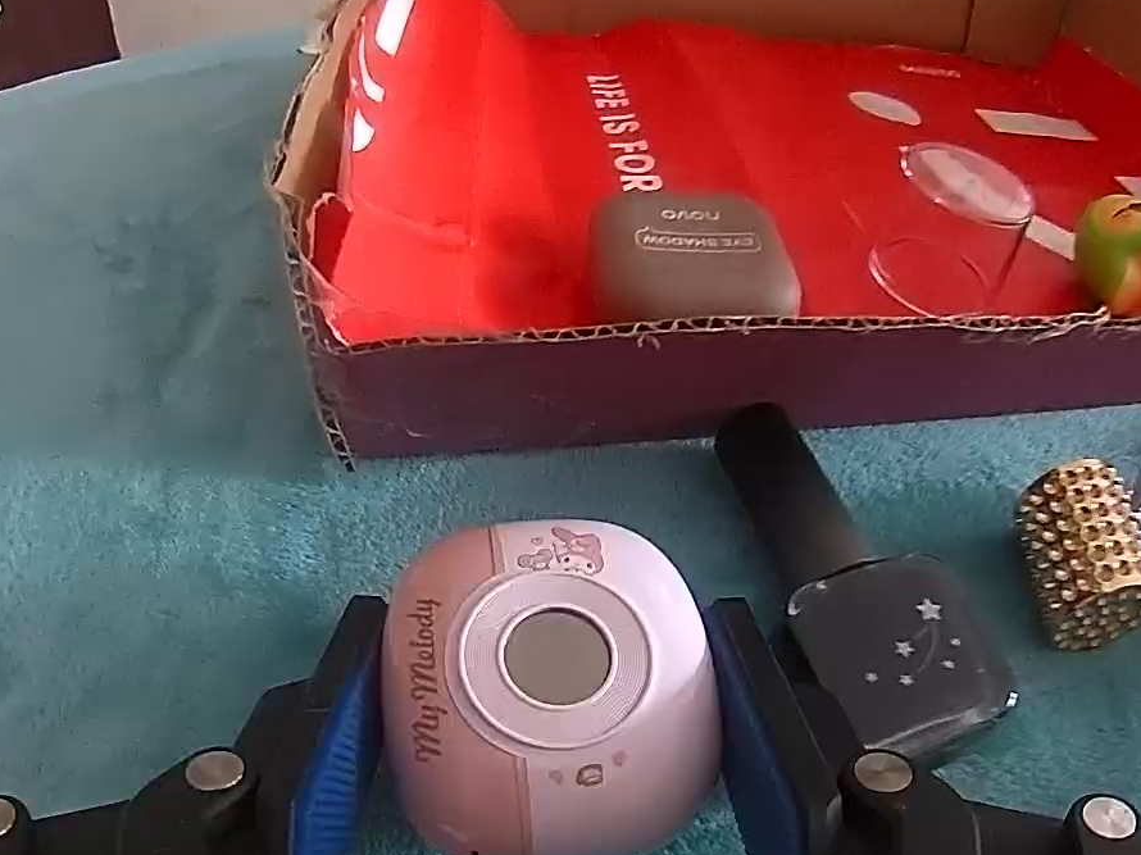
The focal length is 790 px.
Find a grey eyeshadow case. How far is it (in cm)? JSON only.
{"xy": [699, 253], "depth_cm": 17.7}
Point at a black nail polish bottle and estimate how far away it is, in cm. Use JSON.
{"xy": [882, 649], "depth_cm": 11.0}
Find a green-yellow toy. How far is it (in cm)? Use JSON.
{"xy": [1140, 253], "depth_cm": 17.2}
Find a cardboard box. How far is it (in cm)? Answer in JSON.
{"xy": [807, 395], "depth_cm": 15.1}
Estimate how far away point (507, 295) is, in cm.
18.5
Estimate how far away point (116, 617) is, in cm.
13.3
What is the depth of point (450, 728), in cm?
9.3
